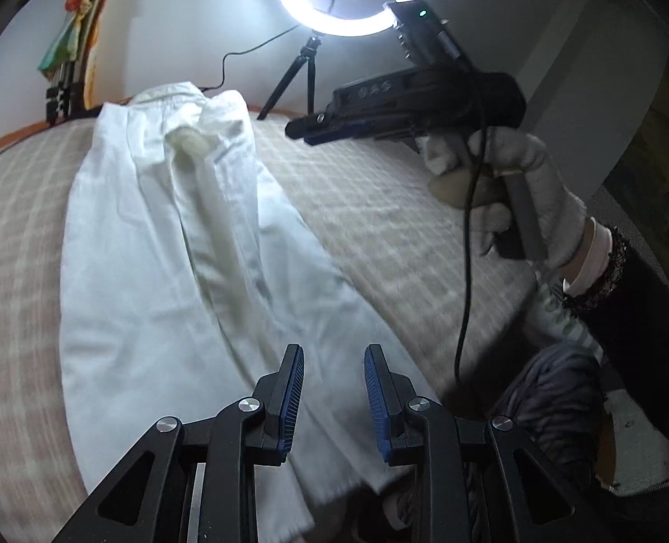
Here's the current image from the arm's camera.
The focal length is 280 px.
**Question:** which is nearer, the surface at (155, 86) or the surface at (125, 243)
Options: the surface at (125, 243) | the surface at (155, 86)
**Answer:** the surface at (125, 243)

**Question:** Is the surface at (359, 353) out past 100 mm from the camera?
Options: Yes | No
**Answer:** Yes

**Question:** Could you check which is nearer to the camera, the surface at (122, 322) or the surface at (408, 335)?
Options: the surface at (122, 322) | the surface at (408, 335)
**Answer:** the surface at (122, 322)

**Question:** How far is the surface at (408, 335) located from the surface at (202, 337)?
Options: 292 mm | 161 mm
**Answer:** 161 mm

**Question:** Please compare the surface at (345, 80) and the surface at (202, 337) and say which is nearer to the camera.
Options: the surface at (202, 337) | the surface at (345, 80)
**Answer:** the surface at (202, 337)

